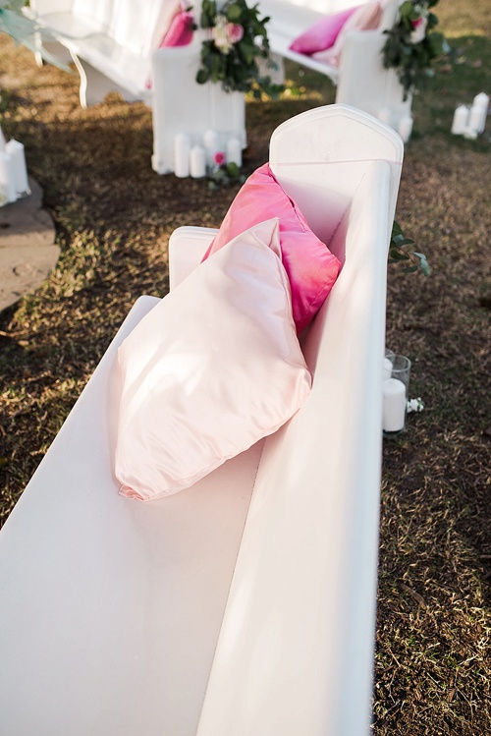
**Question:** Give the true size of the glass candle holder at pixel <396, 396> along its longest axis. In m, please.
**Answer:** Roughly 0.18 m

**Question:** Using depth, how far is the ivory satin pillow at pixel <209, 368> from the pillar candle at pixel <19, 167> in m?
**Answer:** Roughly 2.17 m

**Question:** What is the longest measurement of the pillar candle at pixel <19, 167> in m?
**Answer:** Roughly 0.19 m

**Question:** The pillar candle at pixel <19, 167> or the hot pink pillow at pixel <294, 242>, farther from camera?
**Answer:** The pillar candle

